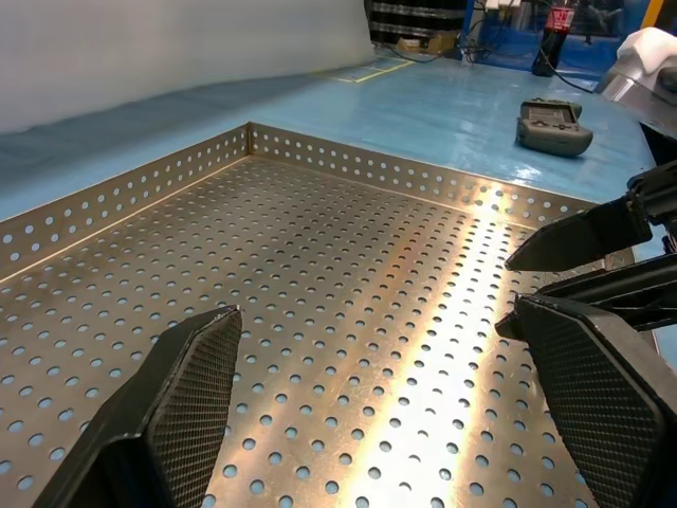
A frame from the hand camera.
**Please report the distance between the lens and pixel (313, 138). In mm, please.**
Pixel (313, 138) sits about 487 mm away.

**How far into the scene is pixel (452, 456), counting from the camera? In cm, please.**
Around 20.4 cm.

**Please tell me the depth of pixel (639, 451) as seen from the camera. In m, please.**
I'd estimate 0.063 m.

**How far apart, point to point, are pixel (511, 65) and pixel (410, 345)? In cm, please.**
Around 121.0 cm, point to point.

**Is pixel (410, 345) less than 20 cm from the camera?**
no

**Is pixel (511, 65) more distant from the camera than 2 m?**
no

